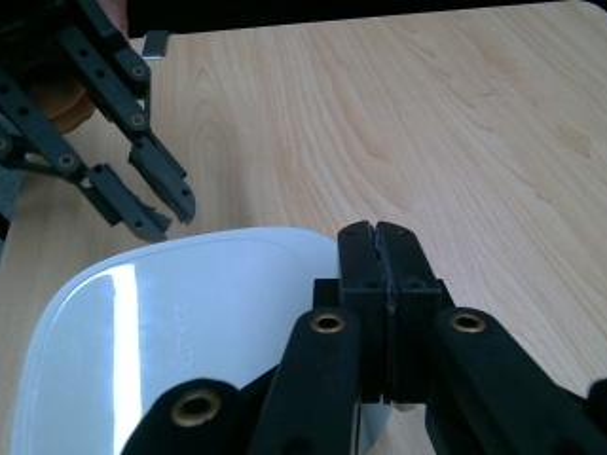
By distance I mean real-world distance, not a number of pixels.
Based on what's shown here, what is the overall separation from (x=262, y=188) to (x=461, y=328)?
0.237m

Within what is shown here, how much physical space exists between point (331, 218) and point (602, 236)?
184 mm

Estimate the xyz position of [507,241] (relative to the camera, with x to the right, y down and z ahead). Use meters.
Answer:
(0.134, 0.009, 0.261)

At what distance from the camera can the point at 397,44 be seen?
16.05 inches

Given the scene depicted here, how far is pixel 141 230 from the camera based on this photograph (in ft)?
0.579

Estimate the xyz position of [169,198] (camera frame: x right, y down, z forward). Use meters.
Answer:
(-0.057, -0.013, 0.184)

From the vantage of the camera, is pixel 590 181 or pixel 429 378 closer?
pixel 429 378

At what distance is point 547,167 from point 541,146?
24mm

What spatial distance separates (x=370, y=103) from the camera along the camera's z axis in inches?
13.80

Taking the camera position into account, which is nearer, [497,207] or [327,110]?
[497,207]

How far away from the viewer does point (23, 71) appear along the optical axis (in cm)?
18.6

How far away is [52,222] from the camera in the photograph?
281 millimetres

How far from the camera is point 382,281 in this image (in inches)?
3.30

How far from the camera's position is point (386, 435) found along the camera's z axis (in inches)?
7.69

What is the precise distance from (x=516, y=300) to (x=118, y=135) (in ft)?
1.007

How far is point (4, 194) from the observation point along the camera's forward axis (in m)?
1.187

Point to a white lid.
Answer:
[173,332]

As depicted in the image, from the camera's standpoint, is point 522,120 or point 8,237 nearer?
point 8,237
